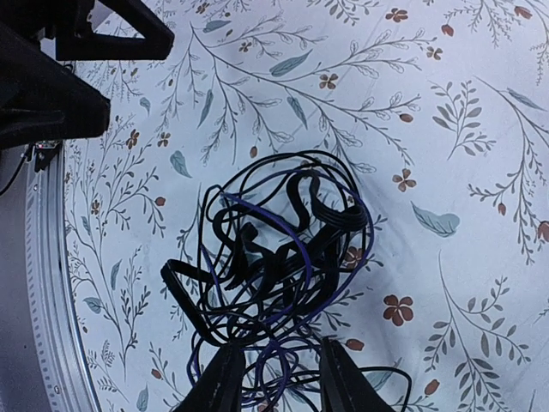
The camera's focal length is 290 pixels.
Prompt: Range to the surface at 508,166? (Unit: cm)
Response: Looks like 12.5 centimetres.

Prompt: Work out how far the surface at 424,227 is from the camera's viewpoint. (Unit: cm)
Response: Roughly 13.8 centimetres from the viewpoint.

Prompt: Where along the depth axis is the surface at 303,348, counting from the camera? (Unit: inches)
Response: 5.8 inches or so.

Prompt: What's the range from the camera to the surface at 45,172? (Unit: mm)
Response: Close to 330 millimetres.

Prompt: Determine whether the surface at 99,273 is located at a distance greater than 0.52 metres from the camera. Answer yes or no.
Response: No

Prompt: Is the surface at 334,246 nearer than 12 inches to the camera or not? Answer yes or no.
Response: Yes

